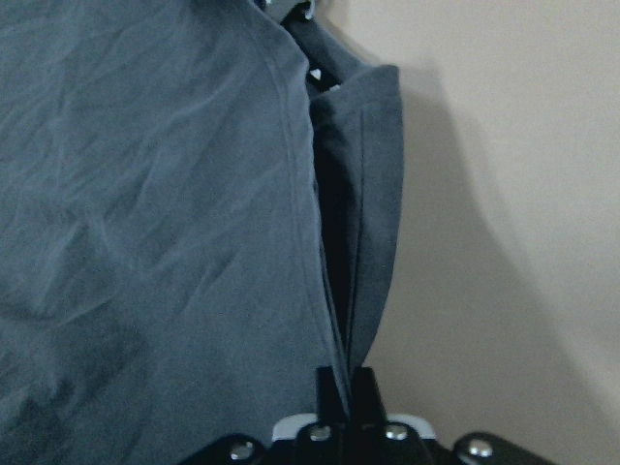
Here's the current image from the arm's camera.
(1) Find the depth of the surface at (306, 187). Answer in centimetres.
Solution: about 19.6 cm
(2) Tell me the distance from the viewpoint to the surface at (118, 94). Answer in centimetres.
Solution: about 27.3 cm
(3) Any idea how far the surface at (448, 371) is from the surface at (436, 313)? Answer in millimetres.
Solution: about 24 mm
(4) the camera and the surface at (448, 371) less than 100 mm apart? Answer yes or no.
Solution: no
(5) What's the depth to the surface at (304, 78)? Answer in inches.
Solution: about 8.4 in
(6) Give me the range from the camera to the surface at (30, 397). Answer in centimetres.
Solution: about 21.9 cm
